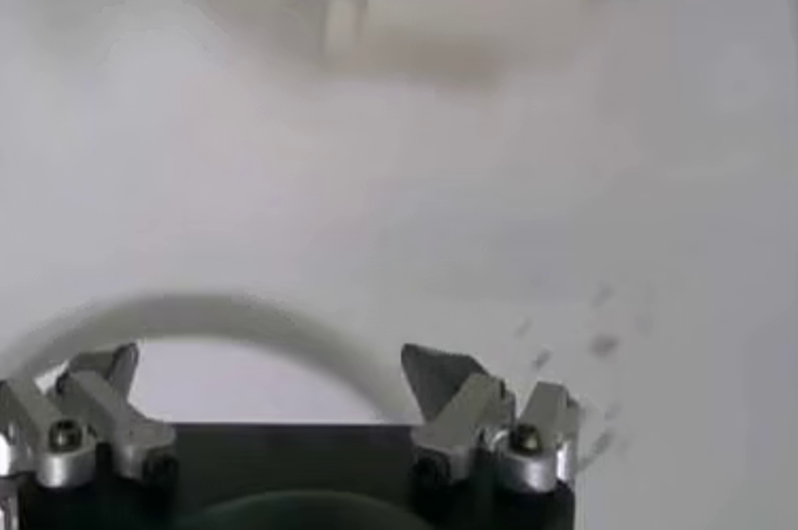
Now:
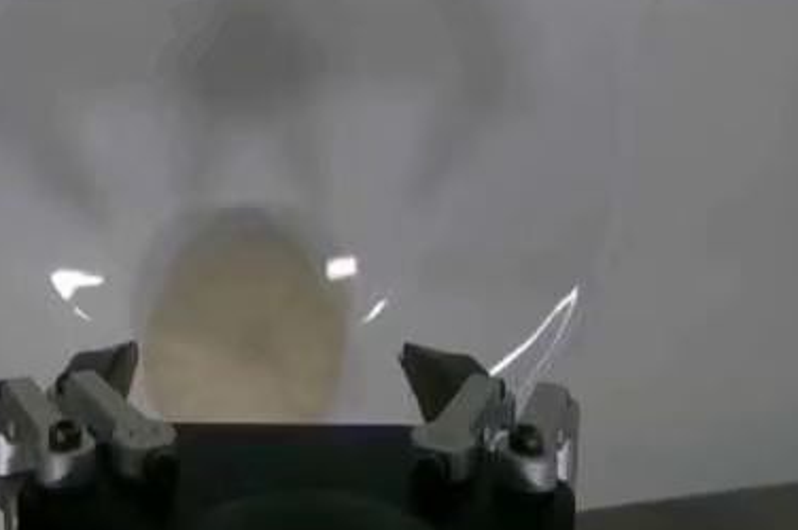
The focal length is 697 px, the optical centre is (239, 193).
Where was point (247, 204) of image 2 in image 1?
out of view
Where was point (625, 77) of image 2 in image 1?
out of view
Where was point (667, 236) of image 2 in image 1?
out of view
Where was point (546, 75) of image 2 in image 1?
out of view
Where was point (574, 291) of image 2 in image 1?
out of view
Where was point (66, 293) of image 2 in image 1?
out of view
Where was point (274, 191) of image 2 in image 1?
out of view
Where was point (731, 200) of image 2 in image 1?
out of view
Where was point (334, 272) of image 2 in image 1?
out of view
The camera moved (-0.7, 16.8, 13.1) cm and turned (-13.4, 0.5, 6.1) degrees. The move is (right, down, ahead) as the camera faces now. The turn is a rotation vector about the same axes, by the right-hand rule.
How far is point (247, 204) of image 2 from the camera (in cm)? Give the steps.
Same point in image 1: out of view, so can't triangulate
Depth ≈ 29.1 cm
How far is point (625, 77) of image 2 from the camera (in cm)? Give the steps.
Same point in image 1: out of view, so can't triangulate
Depth ≈ 30.0 cm
